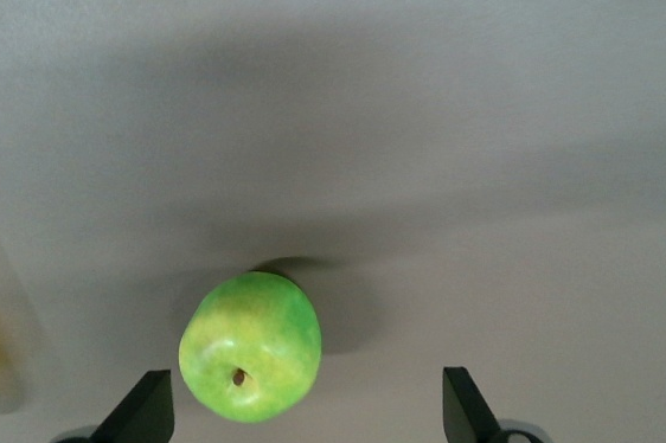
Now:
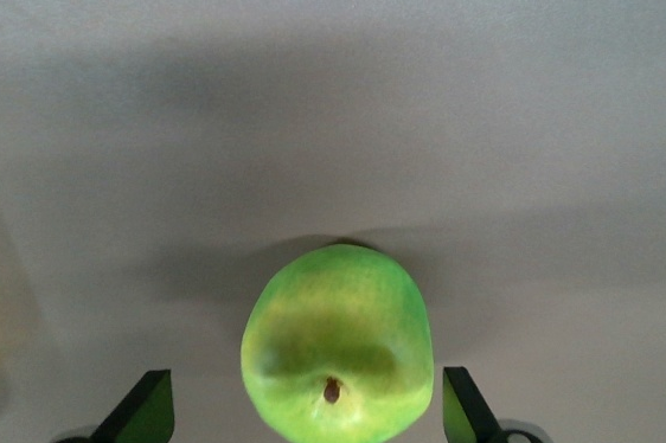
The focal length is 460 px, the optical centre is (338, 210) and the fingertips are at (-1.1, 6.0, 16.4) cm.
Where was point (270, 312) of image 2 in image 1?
[194, 325]
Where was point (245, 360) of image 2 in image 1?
[181, 358]
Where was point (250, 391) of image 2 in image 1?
[185, 379]
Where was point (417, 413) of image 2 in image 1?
[301, 392]
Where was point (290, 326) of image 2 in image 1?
[206, 334]
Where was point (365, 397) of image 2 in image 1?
[259, 381]
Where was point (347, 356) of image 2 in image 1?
[242, 354]
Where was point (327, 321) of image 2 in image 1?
[228, 331]
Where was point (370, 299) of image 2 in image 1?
[258, 314]
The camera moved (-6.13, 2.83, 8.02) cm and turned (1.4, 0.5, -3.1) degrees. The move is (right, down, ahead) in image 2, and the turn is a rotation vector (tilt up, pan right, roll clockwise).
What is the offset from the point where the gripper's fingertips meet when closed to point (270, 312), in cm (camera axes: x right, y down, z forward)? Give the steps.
In image 1: (194, 325)
Lens distortion: small
With the camera's turn undone = (194, 325) rotated by (-1.4, -0.5, 3.1) degrees = (182, 329)
Disparity in x = 182 − 270 = -88 px
Pixels from centre = 182 − 338 = -156 px
Depth = (focal length × move right − pixels from centre × move ahead) ÷ disparity = (460 × (-6.13) − (-156) × 8.02) ÷ (-88) = (-2819.8 − (-1251.12)) ÷ (-88) = -1568.68 ÷ (-88) = 17.8 cm
Right of the camera = (x − centre x) × depth ÷ focal length = (270 − 338) × 17.8 ÷ 460 = -2.6 cm
Down from the camera = (y − centre y) × depth ÷ focal length = (312 − 210) × 17.8 ÷ 460 = 3.9 cm
Offset = (right, down, depth) − fingertips = (-2.6, 3.9, 17.8) − (-1.1, 6.0, 16.4) = (-1.5, -2.1, 1.4) cm
Would closing now pinch that exact spot? no
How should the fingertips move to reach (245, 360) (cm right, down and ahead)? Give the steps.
In image 1: (181, 358)
Lens distortion: small
With the camera's turn undone = (181, 358) rotated by (-1.4, -0.5, 3.1) degrees = (167, 362)
Disparity in x = 167 − 245 = -78 px
Pixels from centre = 167 − 338 = -171 px
Depth = (focal length × move right − pixels from centre × move ahead) ÷ disparity = (460 × (-6.13) − (-171) × 8.02) ÷ (-78) = (-2819.8 − (-1371.42)) ÷ (-78) = -1448.38 ÷ (-78) = 18.6 cm
Right of the camera = (x − centre x) × depth ÷ focal length = (245 − 338) × 18.6 ÷ 460 = -3.8 cm
Down from the camera = (y − centre y) × depth ÷ focal length = (360 − 210) × 18.6 ÷ 460 = 6.1 cm
Offset = (right, down, depth) − fingertips = (-3.8, 6.1, 18.6) − (-1.1, 6.0, 16.4) = (-2.7, 0.1, 2.2) cm
Would closing now pinch that exact spot? no
